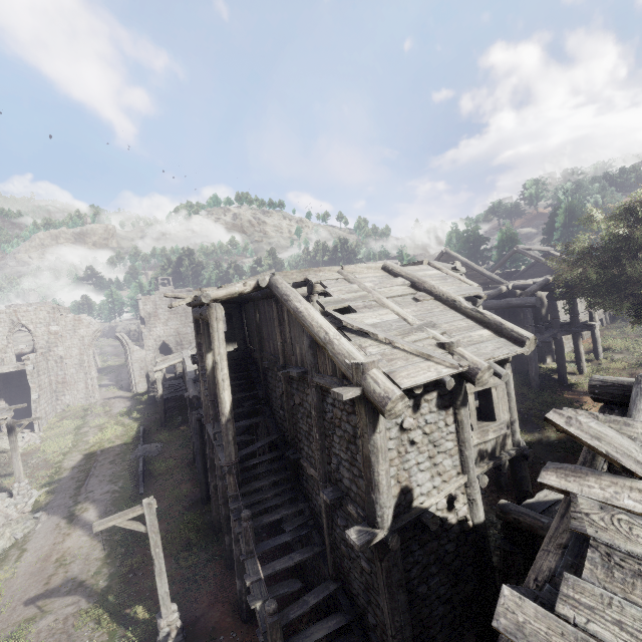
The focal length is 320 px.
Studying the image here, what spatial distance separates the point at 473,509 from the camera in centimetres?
773

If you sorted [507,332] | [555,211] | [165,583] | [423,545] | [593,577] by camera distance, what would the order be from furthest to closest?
1. [555,211]
2. [165,583]
3. [507,332]
4. [423,545]
5. [593,577]

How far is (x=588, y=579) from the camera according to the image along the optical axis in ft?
9.87

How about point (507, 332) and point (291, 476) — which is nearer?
point (507, 332)

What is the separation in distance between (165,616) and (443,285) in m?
13.9

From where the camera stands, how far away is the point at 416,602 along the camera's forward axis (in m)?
6.84

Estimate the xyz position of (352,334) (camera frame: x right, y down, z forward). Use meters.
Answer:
(0.80, 0.34, 8.08)

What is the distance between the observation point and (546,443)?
1401 centimetres

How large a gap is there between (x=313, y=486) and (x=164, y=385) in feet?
85.5

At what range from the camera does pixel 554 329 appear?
60.1 feet

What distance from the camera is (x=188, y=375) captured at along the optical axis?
773 inches

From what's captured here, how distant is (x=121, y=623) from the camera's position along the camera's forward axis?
35.6 ft

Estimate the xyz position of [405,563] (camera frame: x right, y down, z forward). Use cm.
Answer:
(179, 510, 676)

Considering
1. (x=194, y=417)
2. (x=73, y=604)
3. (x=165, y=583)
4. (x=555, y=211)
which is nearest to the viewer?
(x=165, y=583)

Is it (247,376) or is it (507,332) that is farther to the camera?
(247,376)

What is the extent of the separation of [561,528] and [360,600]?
20.4 feet

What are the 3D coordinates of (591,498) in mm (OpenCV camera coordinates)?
(2898, 1898, 3441)

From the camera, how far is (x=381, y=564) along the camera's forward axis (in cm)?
654

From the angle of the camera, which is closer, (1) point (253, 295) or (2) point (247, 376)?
(1) point (253, 295)

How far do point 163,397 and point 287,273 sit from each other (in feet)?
70.2

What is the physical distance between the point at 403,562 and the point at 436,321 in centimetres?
583

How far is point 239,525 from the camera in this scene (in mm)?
9602

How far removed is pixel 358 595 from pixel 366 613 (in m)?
0.37
